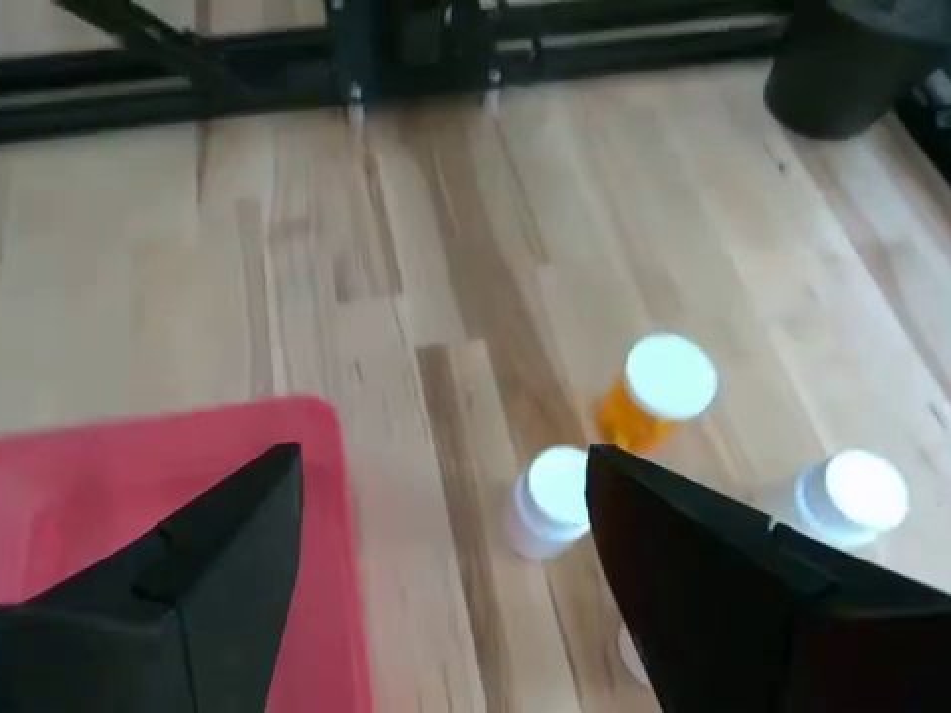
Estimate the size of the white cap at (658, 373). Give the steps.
Physical size: about 4.4 cm
Opposite edges: (627, 366), (716, 388)
Size in pixels = sqrt((716 - 627)^2 + (388 - 366)^2) = 92 px
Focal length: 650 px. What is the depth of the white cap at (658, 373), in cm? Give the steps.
Depth = focal length * physical size / size in pixels = 650 * 4.4 / 92 = 31.1 cm
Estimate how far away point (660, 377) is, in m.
0.318
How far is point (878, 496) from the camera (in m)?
0.284
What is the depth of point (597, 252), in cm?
43.6
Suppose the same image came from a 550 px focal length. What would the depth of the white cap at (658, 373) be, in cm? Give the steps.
Depth = focal length * physical size / size in pixels = 550 * 4.4 / 92 = 26.3 cm
